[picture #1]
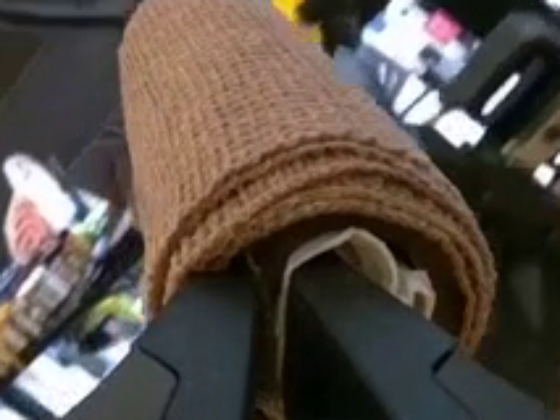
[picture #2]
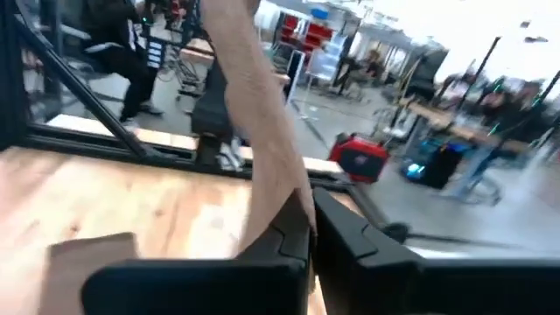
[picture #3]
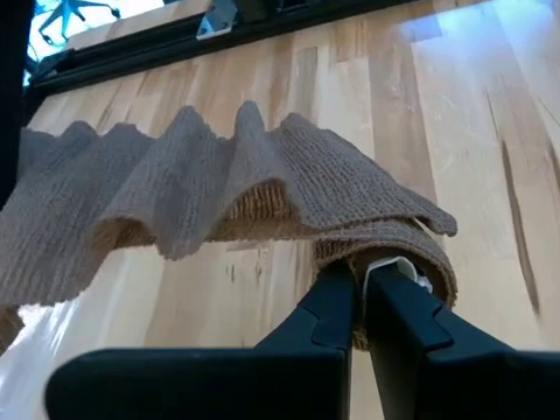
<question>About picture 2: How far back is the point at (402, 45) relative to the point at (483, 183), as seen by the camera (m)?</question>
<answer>1.08 metres.</answer>
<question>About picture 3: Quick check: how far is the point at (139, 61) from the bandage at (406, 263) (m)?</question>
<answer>0.54 metres.</answer>
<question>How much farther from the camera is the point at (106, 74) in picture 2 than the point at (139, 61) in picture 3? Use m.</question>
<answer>1.64 metres.</answer>
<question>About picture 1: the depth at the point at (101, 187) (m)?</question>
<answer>2.52 metres.</answer>
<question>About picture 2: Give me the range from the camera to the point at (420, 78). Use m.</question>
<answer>3.71 metres.</answer>
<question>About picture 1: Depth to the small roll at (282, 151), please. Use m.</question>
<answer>0.10 metres.</answer>
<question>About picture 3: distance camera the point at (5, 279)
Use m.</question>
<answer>0.11 metres.</answer>
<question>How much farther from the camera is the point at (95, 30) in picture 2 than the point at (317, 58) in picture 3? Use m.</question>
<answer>1.55 metres.</answer>
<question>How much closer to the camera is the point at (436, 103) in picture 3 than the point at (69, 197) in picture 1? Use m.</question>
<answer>3.15 metres.</answer>
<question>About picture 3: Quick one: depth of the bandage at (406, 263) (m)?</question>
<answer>0.10 metres.</answer>
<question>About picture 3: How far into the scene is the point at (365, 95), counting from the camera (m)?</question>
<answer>0.36 metres.</answer>
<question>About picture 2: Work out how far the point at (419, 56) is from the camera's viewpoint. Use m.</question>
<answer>3.70 metres.</answer>
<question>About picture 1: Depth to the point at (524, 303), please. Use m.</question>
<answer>0.23 metres.</answer>
